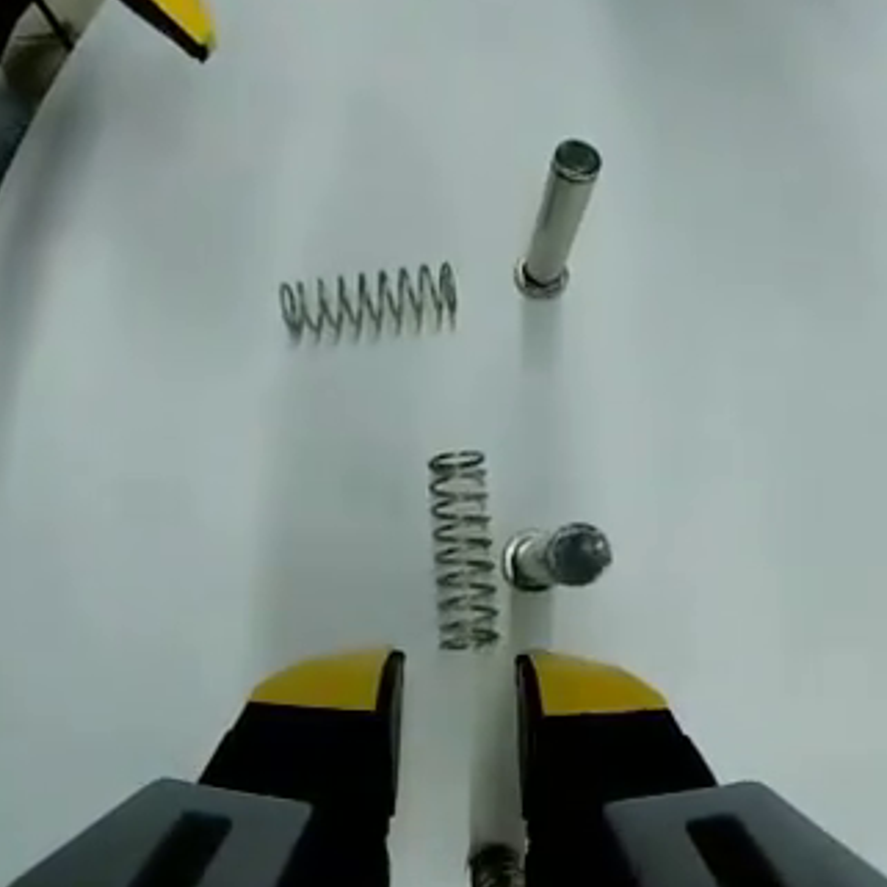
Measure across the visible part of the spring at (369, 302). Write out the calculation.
Physical span: about 5.3 cm
Endpoints: (284, 312), (454, 294)
Span in the image = sqrt((454 - 284)^2 + (312 - 294)^2) = 171 px
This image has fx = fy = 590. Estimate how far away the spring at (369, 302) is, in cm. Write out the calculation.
Distance from the camera = focal length * physical span / span in the image = 590 * 5.3 / 171 = 18.3 cm
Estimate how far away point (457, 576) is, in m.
0.154
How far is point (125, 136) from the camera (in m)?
0.202
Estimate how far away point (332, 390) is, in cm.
16.9
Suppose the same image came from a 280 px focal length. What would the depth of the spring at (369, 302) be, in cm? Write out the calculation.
Distance from the camera = focal length * physical span / span in the image = 280 * 5.3 / 171 = 8.7 cm
